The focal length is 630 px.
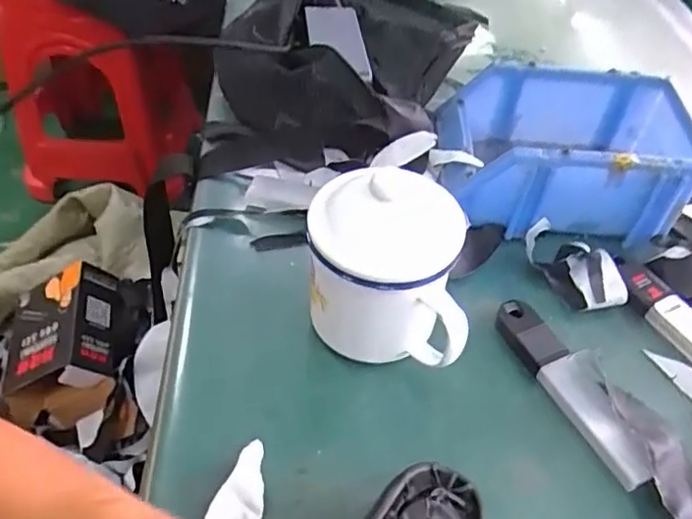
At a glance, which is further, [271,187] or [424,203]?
[271,187]

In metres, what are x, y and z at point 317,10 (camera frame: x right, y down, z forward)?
(-0.027, -0.235, 0.601)

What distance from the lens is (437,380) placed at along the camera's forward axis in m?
0.373

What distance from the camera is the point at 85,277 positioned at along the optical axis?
74.7 centimetres

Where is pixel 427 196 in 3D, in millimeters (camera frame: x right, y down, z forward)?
(42, -32, 326)

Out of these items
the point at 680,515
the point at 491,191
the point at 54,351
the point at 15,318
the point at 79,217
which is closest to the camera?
the point at 680,515

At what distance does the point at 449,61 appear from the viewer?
0.533m

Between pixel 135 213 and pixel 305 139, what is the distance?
1.525ft

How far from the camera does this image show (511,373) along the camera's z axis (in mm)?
383

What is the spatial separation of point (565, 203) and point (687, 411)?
0.515ft

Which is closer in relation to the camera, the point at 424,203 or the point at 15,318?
the point at 424,203

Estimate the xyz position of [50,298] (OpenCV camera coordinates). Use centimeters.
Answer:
(-35.7, 4.8, 75.8)

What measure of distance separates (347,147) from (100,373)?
41.9cm

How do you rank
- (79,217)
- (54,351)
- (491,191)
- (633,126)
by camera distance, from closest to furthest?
(491,191)
(633,126)
(54,351)
(79,217)

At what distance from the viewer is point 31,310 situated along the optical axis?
2.535 feet

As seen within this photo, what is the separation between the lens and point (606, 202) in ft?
1.473

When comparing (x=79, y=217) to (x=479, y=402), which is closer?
(x=479, y=402)

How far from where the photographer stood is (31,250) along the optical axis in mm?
926

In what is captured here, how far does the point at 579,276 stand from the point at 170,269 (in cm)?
30.2

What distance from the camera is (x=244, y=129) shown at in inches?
20.54

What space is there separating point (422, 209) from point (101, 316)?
557 mm

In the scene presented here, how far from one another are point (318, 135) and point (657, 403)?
0.298 metres

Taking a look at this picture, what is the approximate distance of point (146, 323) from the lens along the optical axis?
0.788 metres
